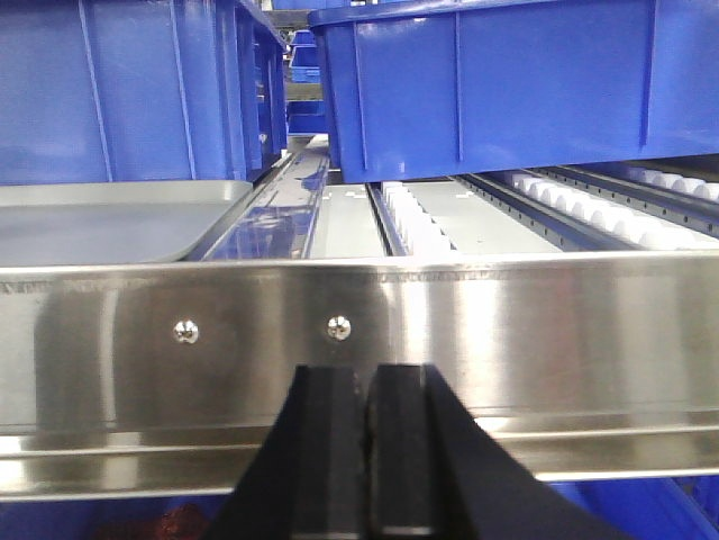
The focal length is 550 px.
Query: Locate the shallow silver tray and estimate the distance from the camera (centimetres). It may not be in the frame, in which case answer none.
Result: 102,219, 37.8 cm
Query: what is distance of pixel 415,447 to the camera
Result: 8.5 cm
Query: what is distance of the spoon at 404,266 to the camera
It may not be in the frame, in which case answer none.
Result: none
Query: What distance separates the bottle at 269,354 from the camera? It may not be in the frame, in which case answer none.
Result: none
